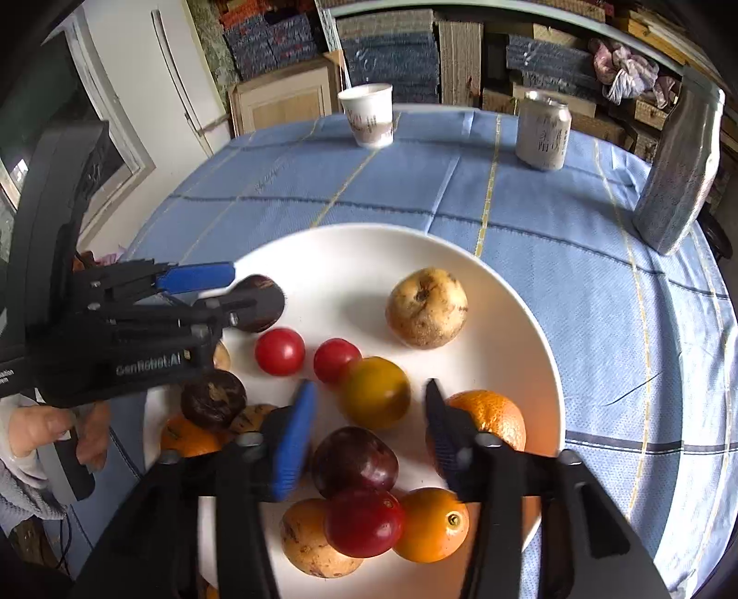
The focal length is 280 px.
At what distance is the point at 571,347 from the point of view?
0.158 m

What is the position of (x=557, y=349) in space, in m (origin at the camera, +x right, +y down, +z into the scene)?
(0.125, 0.024, 0.159)

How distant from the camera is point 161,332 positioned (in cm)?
8.7

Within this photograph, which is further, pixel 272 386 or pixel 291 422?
pixel 272 386

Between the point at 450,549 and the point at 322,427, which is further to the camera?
the point at 322,427

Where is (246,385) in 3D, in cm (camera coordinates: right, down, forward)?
(-8.5, 4.9, 17.6)

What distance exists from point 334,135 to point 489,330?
407mm

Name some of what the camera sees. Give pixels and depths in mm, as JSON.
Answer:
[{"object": "dark plum", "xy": [355, 460], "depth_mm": 109}, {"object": "yellow-orange tomato", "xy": [376, 392], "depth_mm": 118}, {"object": "red plum", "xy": [364, 523], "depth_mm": 80}, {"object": "speckled tan fruit", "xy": [309, 539], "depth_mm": 92}, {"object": "orange tomato", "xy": [433, 525], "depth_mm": 88}]

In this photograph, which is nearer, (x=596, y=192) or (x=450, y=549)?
(x=450, y=549)

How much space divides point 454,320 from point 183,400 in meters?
0.155

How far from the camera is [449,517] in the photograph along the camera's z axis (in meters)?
0.089

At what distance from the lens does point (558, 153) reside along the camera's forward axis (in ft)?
0.778

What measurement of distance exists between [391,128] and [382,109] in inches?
1.50

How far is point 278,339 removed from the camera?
15.8 centimetres

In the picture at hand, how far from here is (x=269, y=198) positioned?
0.318m

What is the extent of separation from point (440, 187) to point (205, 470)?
0.972 feet

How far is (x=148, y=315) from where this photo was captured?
9.4 cm

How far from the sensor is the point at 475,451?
0.070m
